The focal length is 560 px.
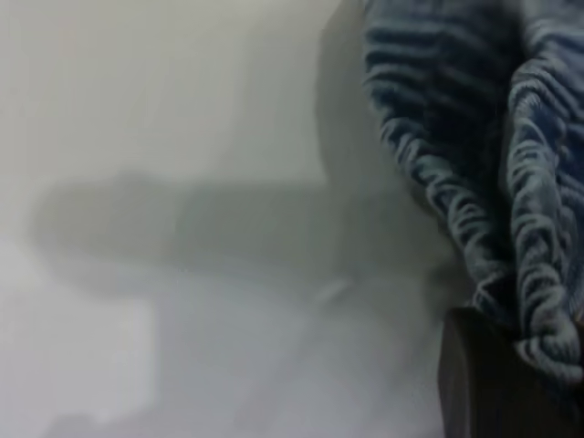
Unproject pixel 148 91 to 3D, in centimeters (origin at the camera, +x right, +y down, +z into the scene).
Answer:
(-4.6, -4.2, 17.4)

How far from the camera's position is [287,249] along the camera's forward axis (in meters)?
0.18

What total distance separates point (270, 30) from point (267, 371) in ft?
0.36

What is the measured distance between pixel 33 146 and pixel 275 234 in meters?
0.08

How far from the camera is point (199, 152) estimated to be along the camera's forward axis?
17.7 cm

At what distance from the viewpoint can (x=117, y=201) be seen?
0.563 feet

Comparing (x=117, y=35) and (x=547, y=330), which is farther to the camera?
(x=117, y=35)

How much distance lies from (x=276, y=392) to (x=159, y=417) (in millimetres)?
36

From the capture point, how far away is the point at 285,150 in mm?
181

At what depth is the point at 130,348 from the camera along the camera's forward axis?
0.17 meters

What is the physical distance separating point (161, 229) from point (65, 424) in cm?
6.3

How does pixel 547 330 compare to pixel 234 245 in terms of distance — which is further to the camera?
pixel 234 245

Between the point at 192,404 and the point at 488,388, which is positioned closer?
the point at 488,388

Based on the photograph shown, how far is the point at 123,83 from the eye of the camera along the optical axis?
0.17 m

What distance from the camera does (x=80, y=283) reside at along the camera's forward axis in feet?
0.55

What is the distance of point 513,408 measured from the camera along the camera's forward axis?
0.09 meters

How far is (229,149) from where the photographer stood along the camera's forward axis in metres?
0.18

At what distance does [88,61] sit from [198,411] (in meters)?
0.11

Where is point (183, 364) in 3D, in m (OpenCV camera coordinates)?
(-0.035, 0.042, 0.170)

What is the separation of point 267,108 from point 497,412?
0.407ft

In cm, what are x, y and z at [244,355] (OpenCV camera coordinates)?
(-1.7, 4.0, 17.3)
